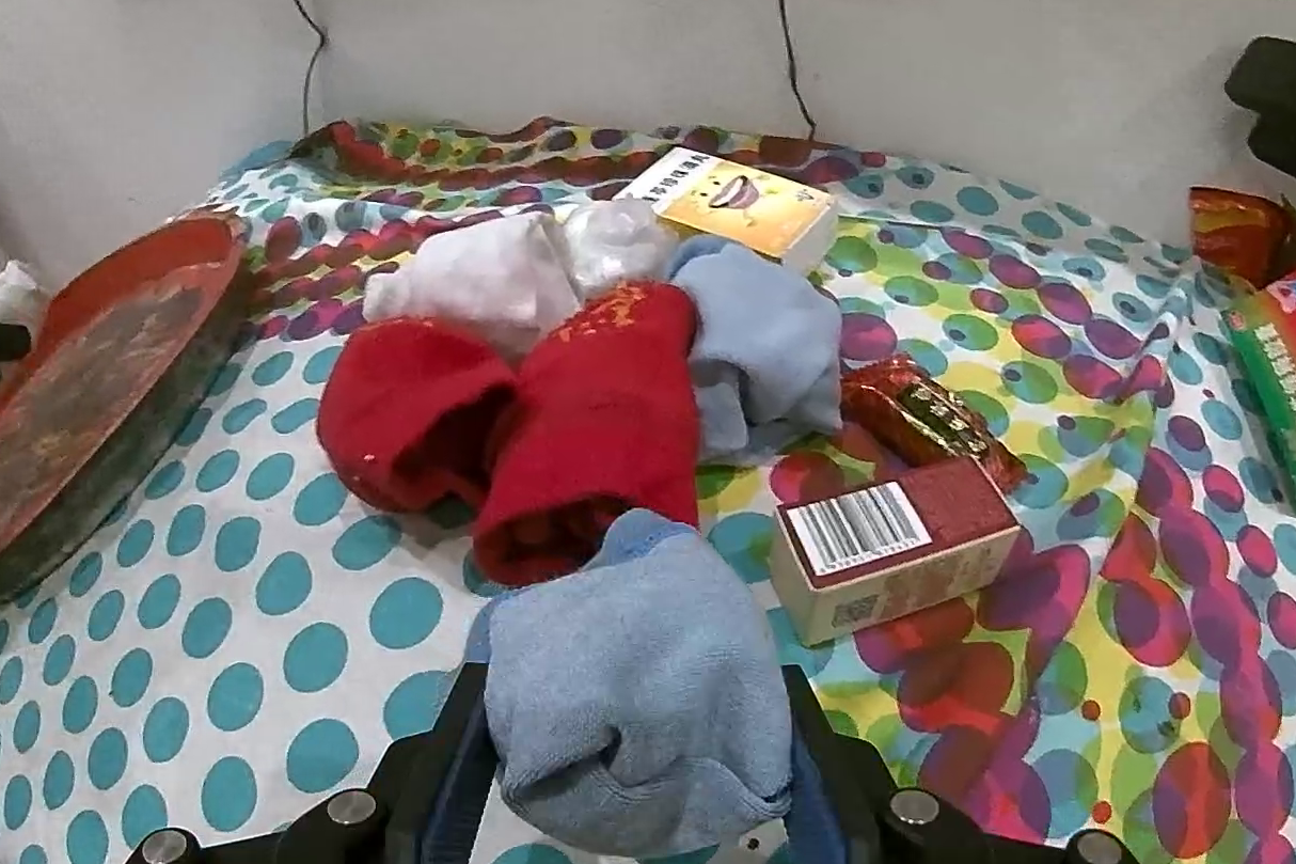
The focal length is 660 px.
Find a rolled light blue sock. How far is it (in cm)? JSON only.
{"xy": [634, 696], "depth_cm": 9.5}
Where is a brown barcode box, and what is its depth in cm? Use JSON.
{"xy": [890, 547], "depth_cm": 15.1}
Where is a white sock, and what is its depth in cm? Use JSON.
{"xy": [474, 291], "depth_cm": 20.8}
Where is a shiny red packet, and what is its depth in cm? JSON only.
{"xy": [933, 419], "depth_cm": 18.8}
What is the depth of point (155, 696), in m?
0.182
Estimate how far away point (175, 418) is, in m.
0.259
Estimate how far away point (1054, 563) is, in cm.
15.4
